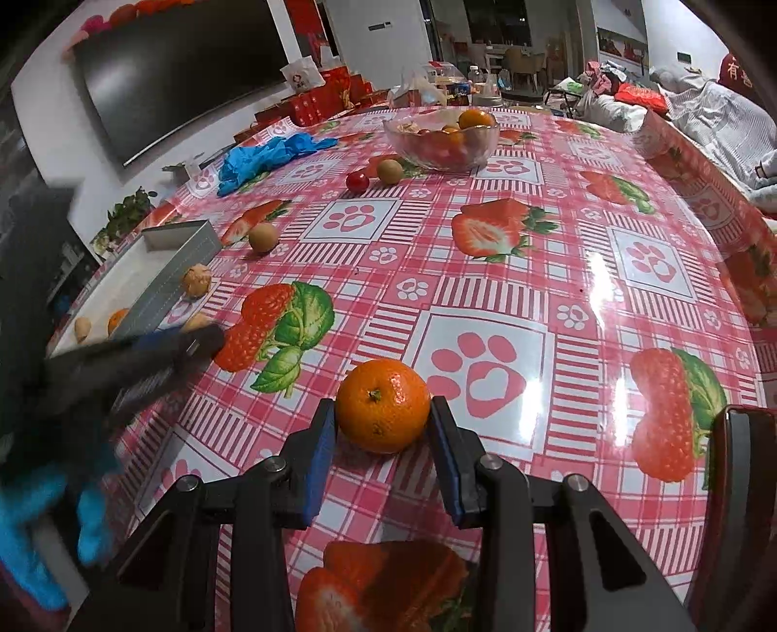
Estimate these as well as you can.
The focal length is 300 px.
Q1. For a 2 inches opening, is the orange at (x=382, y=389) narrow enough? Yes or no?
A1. Yes.

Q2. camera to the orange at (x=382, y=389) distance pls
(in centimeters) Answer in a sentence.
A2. The camera is separated from the orange at (x=382, y=389) by 10.6 centimeters.

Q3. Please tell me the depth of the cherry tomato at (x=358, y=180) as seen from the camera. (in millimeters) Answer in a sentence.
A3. The cherry tomato at (x=358, y=180) is at a depth of 263 millimeters.

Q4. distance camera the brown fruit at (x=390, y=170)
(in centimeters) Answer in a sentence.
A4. The z-distance from the camera to the brown fruit at (x=390, y=170) is 25.9 centimeters.

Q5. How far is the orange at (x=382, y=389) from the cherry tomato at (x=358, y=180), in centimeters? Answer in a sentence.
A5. The cherry tomato at (x=358, y=180) lies at a distance from the orange at (x=382, y=389) of about 23.0 centimeters.

